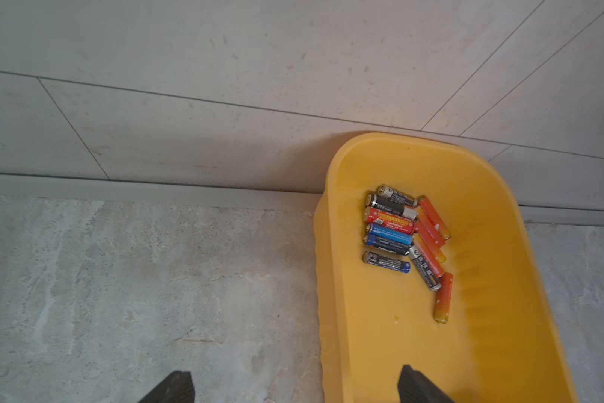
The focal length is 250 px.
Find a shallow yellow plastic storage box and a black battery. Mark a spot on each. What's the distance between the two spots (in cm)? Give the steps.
Shallow yellow plastic storage box: at (492, 358), depth ≈ 21.7 cm
Black battery: at (432, 281), depth ≈ 22.4 cm
Gap across the image ≈ 7.8 cm
Depth gap = 22.4 − 21.7 = 0.7 cm
Distance = √(gap across the image² + depth gap²) = √(7.8² + 0.7²) = 7.8 cm
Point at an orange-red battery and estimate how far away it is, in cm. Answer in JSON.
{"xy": [376, 217], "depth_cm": 22.3}
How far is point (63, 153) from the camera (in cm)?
18.1
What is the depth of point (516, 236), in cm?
21.8
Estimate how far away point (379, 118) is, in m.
0.19
